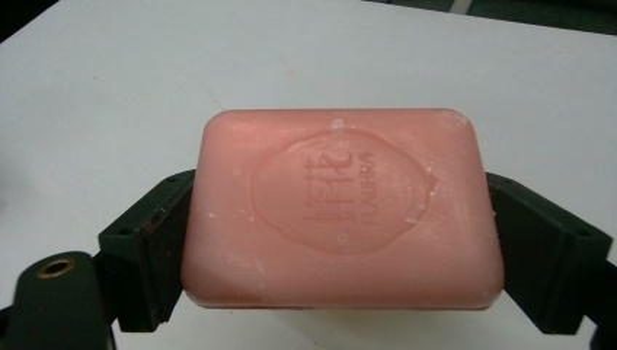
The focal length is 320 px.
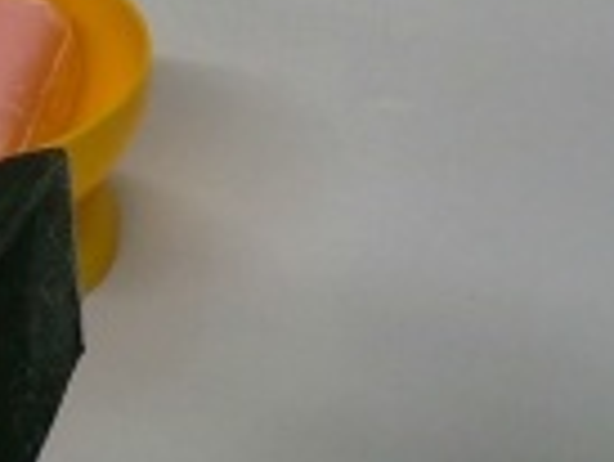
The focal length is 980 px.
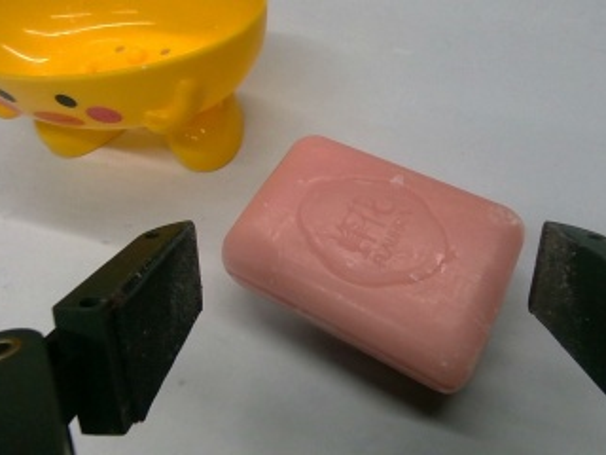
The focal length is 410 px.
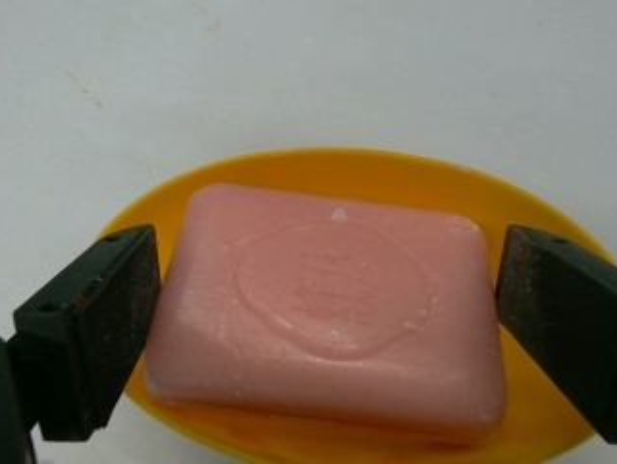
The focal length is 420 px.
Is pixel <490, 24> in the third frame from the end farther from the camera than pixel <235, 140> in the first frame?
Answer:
yep
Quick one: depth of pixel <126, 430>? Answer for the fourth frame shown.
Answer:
0.140 m
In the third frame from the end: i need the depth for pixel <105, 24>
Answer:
0.219 m
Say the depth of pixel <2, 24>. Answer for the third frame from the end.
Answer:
0.213 m
